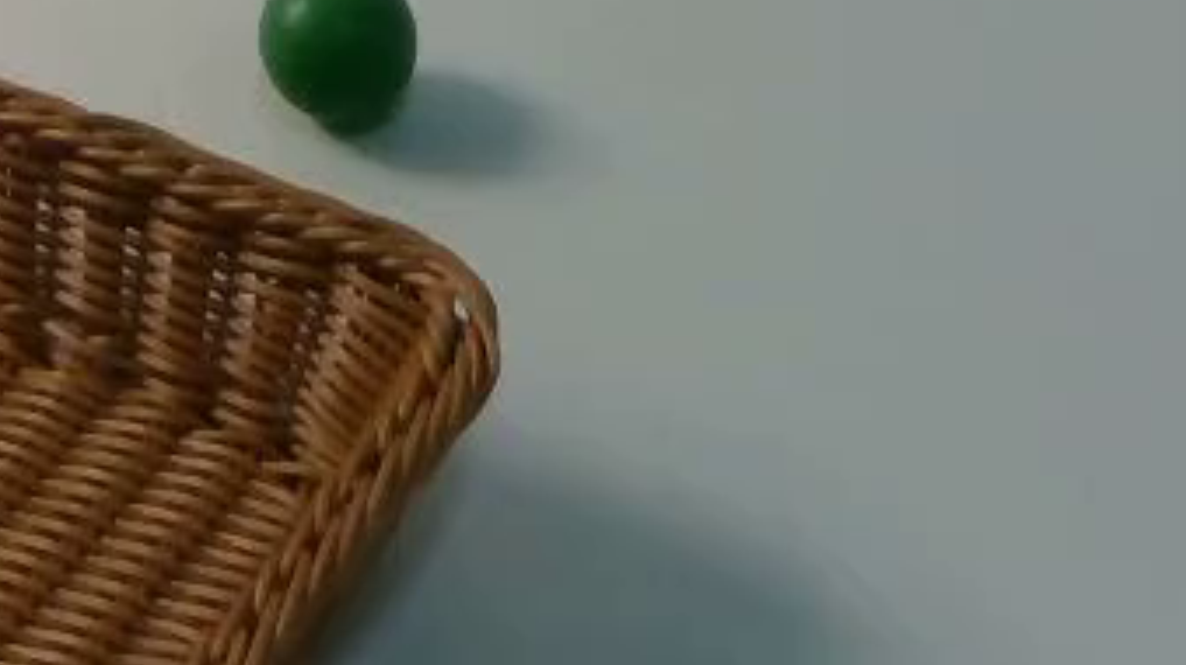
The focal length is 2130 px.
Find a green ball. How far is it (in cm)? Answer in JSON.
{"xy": [334, 15], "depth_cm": 56.8}
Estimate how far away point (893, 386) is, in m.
0.533
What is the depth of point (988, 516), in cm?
50.5
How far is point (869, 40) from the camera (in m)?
0.625
